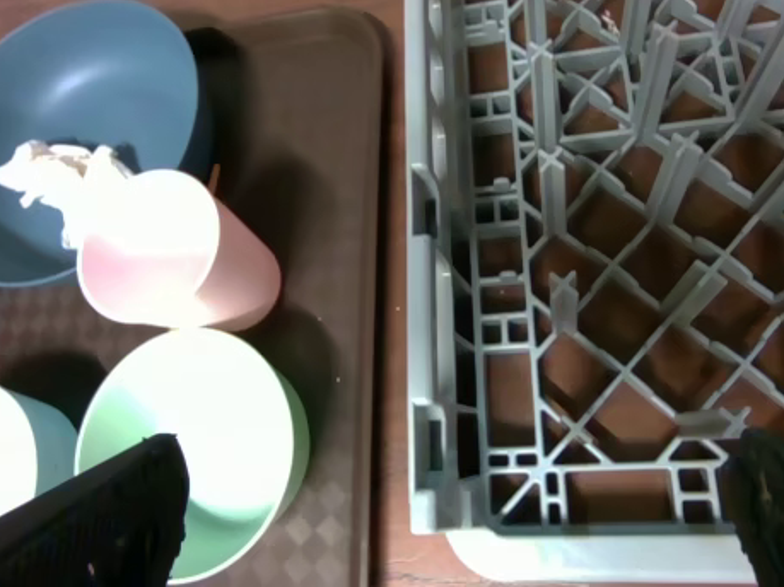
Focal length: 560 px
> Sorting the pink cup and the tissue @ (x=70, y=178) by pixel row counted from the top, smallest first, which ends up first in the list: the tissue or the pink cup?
the tissue
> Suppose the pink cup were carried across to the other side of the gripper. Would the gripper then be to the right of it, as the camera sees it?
no
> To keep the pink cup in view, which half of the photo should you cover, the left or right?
right
